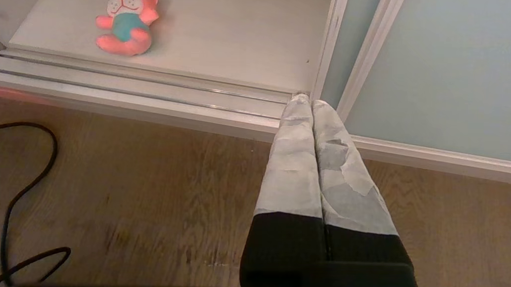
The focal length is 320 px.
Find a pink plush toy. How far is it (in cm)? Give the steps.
Pixel: (131, 12)
Edge pixels: (97, 16), (148, 26)
Apparent size = √((148 - 97)² + (26 - 16)²) = 52 px
Actual size ≈ 11.7 cm
Distance = focal length × actual size / apparent size = 320 × 11.7 / 52 = 72.0 cm
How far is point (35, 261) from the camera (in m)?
0.607
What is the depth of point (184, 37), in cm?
75.4
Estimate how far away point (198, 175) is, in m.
0.696
